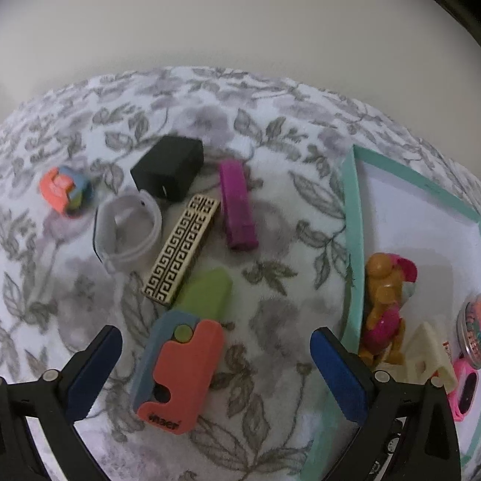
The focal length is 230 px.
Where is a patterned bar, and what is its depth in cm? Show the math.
Position in the image: (182, 246)
Endpoints: (165, 240), (196, 255)
Apparent size = sqrt((196 - 165)^2 + (255 - 240)^2) = 34 px
Real size: about 2.2 cm
Distance from the camera = focal length * real size / apparent size = 230 * 2.2 / 34 = 14.9 cm
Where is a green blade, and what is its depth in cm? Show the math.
Position in the image: (207, 292)
Endpoints: (197, 316), (213, 268)
Apparent size = sqrt((213 - 197)^2 + (316 - 268)^2) = 51 px
Real size: about 3.1 cm
Distance from the camera = focal length * real size / apparent size = 230 * 3.1 / 51 = 14.0 cm
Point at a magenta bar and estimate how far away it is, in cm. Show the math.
Position in the image: (236, 205)
Endpoints: (222, 207), (249, 202)
Apparent size = sqrt((249 - 222)^2 + (207 - 202)^2) = 27 px
Real size: about 2.0 cm
Distance from the camera = focal length * real size / apparent size = 230 * 2.0 / 27 = 17.0 cm
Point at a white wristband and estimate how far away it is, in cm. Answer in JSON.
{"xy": [127, 229], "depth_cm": 16.4}
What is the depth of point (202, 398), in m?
0.108
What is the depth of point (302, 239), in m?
0.154
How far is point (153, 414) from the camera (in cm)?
9.9
